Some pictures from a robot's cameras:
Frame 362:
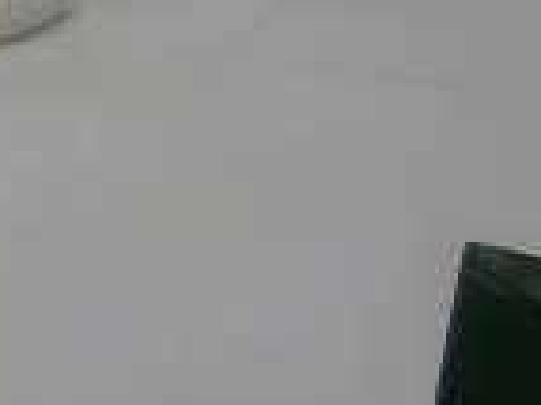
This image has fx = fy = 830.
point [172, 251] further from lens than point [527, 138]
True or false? False.
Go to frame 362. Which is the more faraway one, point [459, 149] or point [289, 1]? Farther: point [289, 1]
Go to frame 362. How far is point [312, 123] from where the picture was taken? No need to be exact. The depth is 31 centimetres.
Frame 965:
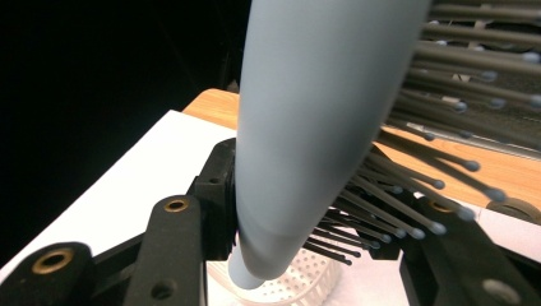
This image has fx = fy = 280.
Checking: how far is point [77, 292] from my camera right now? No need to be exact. 5 centimetres or so.
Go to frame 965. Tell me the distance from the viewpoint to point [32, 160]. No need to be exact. 87 centimetres or so.
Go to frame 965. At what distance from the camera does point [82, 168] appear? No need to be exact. I'd say 101 centimetres.
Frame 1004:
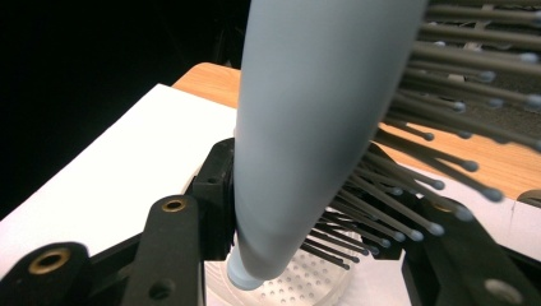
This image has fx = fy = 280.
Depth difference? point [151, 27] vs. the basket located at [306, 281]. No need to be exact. About 84 centimetres further away.
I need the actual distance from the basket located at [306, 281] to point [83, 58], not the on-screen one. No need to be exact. Around 101 centimetres, point to point.
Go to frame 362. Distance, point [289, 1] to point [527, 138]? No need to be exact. Looks like 16 centimetres.
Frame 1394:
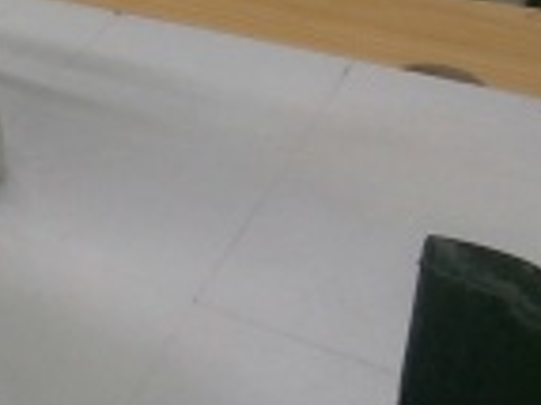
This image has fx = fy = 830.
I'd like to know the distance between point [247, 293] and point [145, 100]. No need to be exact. Around 12 centimetres.
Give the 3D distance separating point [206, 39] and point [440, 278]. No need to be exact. Estimated: 31 centimetres.
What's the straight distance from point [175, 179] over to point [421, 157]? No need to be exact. Roughly 9 centimetres.
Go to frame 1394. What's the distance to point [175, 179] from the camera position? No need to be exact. Looks like 32 centimetres.
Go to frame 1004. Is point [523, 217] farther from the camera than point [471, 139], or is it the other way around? Point [471, 139] is the more distant one.
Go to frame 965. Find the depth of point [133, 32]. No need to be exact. Somewhere near 103 centimetres.
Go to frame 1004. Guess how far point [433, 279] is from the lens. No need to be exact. 6 centimetres or so.
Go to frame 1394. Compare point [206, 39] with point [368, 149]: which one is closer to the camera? I'd say point [368, 149].
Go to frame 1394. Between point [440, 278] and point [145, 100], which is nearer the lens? That's point [440, 278].
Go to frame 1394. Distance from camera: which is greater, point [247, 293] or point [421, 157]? Point [421, 157], I'd say.
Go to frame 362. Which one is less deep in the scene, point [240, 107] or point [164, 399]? That would be point [164, 399].
